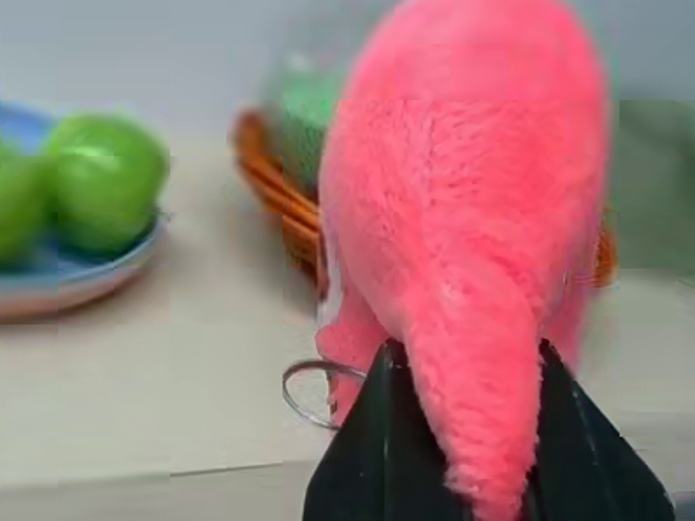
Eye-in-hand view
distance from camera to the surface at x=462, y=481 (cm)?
around 6.2 cm
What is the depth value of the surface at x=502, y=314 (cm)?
around 7.1 cm
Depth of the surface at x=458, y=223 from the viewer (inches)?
around 3.2 in
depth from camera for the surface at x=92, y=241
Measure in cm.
around 38.2 cm
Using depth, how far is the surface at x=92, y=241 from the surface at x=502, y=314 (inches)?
around 13.7 in
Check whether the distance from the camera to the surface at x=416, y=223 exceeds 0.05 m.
yes
